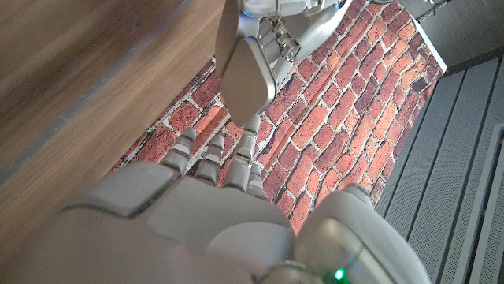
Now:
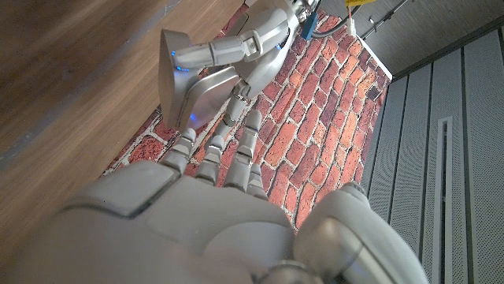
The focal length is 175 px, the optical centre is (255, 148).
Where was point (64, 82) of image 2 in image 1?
[132, 34]
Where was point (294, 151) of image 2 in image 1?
[323, 135]
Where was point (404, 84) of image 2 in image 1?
[458, 80]
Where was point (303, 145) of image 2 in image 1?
[333, 131]
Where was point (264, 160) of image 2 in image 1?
[290, 140]
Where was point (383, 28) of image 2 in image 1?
[444, 10]
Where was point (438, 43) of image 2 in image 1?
out of view
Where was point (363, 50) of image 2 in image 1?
[416, 34]
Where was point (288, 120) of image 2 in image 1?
[320, 103]
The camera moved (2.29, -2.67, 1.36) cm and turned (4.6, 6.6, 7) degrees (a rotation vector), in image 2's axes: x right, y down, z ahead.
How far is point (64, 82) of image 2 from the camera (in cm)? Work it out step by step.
Same point in image 1: (132, 34)
Lens distortion: small, but non-square pixels can throw off triangulation
Depth ≈ 20.9 cm
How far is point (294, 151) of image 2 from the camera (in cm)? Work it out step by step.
Same point in image 1: (323, 135)
Lens distortion: small
With the camera's turn undone = (323, 135) rotated by (-4.6, -6.6, -7) degrees = (299, 143)
Shift in y = 143 - 151 = -8 px, too small to triangulate
Depth ≈ 68.0 cm
